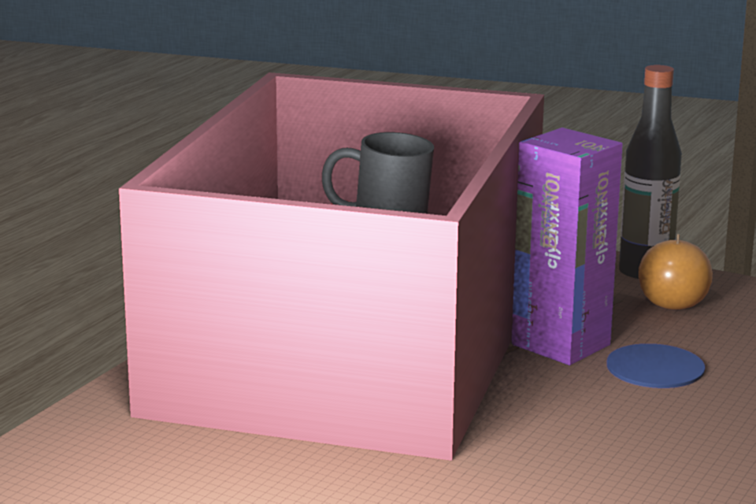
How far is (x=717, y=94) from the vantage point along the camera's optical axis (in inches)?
205.83

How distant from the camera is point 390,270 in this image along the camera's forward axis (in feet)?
4.687

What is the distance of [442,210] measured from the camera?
1.819 m

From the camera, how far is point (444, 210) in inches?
71.60

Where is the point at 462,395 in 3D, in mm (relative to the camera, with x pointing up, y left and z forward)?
(-126, -74, 1494)

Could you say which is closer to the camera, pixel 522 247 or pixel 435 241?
pixel 435 241

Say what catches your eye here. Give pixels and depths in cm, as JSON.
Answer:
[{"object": "mug", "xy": [387, 172], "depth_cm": 159.1}, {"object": "box", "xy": [565, 244], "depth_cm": 162.2}]

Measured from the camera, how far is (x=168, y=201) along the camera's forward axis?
4.797 feet

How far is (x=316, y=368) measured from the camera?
1480 mm

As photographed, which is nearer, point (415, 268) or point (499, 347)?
point (415, 268)

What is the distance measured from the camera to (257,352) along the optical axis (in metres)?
1.491

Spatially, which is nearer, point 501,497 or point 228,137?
point 501,497

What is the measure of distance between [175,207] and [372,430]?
0.850 feet

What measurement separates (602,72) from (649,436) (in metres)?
3.880

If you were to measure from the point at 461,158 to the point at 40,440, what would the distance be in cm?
55.0

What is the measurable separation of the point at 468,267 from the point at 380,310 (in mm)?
86

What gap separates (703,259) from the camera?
69.61 inches

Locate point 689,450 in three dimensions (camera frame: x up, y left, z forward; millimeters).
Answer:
(-174, -274, 1498)
